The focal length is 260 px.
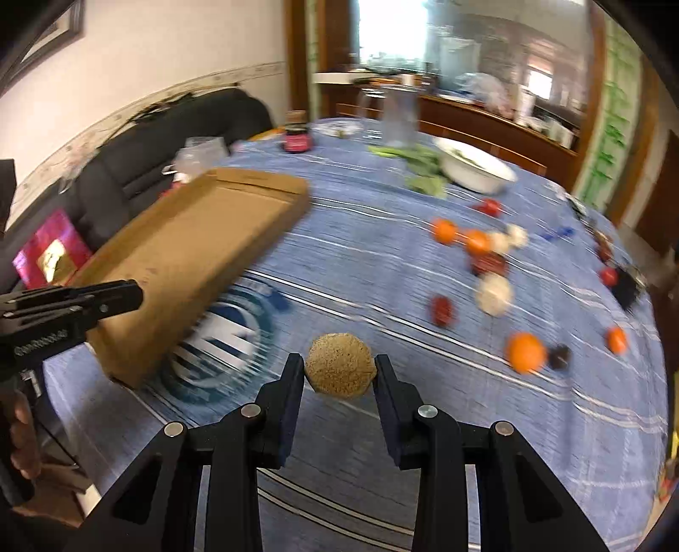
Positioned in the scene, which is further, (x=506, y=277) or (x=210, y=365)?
(x=506, y=277)

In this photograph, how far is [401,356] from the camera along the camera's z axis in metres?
0.20

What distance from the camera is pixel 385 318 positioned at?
8.76 inches

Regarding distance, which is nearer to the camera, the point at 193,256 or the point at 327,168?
the point at 193,256

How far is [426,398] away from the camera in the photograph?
176 millimetres

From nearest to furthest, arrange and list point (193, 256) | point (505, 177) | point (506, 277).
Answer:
point (506, 277) → point (193, 256) → point (505, 177)

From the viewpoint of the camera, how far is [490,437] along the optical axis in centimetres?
6.1

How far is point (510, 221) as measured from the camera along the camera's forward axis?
323 mm

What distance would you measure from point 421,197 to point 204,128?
1.16 m

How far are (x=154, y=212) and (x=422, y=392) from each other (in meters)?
0.41

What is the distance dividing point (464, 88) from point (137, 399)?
1.33m

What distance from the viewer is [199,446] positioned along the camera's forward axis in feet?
0.20

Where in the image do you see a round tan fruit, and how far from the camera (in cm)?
[340, 370], 10.5 cm

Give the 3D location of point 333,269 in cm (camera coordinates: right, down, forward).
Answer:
(-0.2, -2.3, 26.2)

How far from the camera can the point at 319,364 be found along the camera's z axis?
0.11 m

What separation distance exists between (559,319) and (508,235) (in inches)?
5.16

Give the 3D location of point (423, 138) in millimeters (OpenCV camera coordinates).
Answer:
(222, -390, 547)

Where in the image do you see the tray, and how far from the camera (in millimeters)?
(200,242), 292 millimeters

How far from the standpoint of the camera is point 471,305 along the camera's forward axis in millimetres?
230
